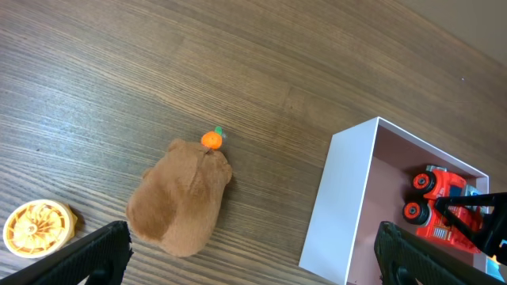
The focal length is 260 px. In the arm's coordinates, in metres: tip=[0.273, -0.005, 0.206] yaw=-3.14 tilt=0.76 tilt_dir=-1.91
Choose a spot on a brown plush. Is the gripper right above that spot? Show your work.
Brown plush: at (178, 198)
Going straight down, the gripper lands at: (202, 218)
Gap right in the image ≈ -0.022 m
Gap up in the image ≈ 0.016 m
Image right, in the arm's axes = (cos(yaw), sin(yaw)) = (cos(-3.14), sin(-3.14)) = (-1.000, -0.002)
Image up, in the arm's axes = (-sin(yaw), cos(yaw)) = (0.002, -1.000)
Move = gap right × image right + gap up × image up = -0.022 × (-1.000, -0.002) + 0.016 × (0.002, -1.000) = (0.022, -0.016) m
Goal = tip + move = (0.273, -0.005) + (0.022, -0.016) = (0.295, -0.021) m
Length of the move = √(0.022² + (-0.016)²) = 0.027 m
Lined up (within 0.02 m)? 0.027 ≥ 0.02, so no
